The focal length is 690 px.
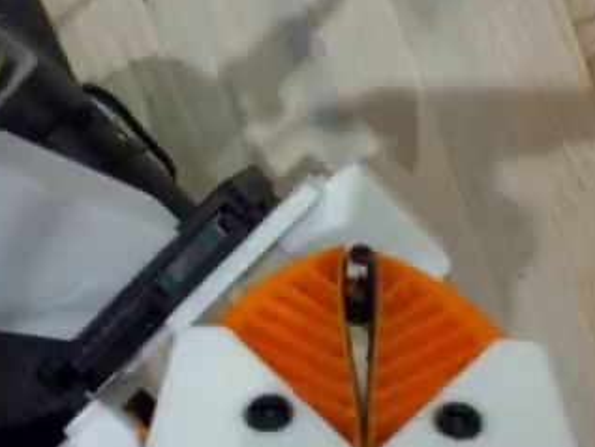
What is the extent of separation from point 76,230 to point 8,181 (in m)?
0.030

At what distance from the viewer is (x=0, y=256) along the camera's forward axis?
0.194 metres

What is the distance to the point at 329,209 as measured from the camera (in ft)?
0.771

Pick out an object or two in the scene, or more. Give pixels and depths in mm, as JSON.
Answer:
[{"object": "small dark screw", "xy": [357, 282], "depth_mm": 188}]

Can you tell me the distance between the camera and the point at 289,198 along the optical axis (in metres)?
0.229

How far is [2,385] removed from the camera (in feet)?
4.674

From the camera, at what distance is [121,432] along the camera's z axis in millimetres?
269

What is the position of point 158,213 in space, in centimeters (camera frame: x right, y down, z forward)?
(-4.6, -0.3, 23.5)

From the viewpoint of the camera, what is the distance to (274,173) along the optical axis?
42.4 cm

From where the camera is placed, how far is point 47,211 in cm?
19.5

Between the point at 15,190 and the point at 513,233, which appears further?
the point at 513,233

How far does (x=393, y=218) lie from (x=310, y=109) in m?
0.192

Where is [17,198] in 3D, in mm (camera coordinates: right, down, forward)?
(-73, -7, 186)

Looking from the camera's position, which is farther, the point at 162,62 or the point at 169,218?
the point at 162,62

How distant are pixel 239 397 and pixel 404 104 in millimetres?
295

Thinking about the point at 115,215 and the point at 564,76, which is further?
the point at 564,76

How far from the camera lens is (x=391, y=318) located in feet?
0.562

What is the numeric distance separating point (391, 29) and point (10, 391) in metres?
1.287
